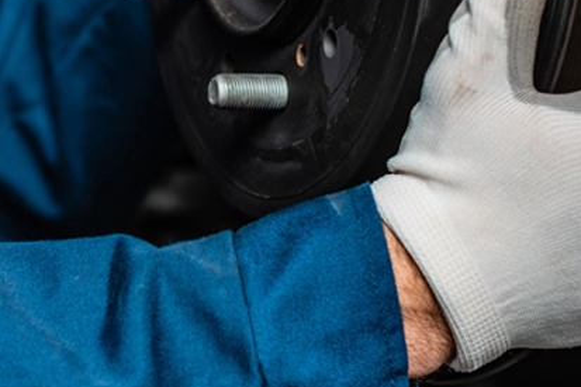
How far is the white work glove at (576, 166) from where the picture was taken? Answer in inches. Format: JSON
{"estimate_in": 26.8}
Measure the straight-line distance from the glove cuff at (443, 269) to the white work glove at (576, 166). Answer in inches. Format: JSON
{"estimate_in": 2.4}
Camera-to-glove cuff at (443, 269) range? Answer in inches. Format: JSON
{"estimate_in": 27.4}
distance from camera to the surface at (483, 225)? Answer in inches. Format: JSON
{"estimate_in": 27.3}
